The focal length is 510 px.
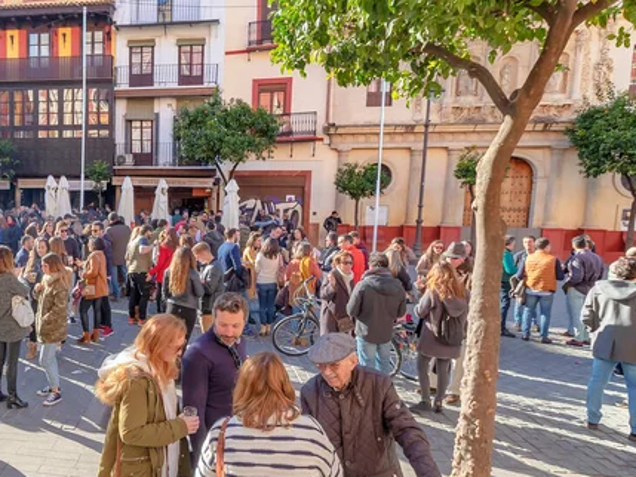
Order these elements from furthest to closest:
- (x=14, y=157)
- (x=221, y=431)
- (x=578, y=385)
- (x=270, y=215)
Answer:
(x=14, y=157) → (x=270, y=215) → (x=578, y=385) → (x=221, y=431)

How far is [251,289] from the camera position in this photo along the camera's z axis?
9.62 meters

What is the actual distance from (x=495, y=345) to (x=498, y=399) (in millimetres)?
3092

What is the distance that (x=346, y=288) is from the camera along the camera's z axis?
6.44m

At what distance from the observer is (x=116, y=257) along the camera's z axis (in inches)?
410

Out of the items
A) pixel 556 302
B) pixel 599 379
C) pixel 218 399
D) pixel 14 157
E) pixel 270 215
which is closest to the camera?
pixel 218 399

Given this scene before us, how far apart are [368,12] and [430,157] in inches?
713

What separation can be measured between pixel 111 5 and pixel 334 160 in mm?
12890

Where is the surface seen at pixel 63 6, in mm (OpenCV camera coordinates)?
(-11974, -10873, 23241)

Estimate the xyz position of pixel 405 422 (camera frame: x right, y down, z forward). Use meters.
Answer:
(0.46, 0.98, 2.71)

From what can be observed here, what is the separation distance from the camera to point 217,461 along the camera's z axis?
2160 mm

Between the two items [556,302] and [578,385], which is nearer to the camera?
[578,385]

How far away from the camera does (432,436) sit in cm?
531

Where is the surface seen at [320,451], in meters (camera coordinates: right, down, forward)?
(0.01, 0.92, 2.17)

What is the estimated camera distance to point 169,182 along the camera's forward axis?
2337 cm

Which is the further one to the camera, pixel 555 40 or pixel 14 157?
pixel 14 157

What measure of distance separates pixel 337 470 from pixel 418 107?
19974 millimetres

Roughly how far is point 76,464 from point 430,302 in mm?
3884

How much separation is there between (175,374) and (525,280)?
310 inches

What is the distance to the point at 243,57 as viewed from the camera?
22.6 meters

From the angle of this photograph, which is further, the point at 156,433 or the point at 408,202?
the point at 408,202

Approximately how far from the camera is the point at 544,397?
21.7 ft

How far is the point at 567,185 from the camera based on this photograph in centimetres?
2062
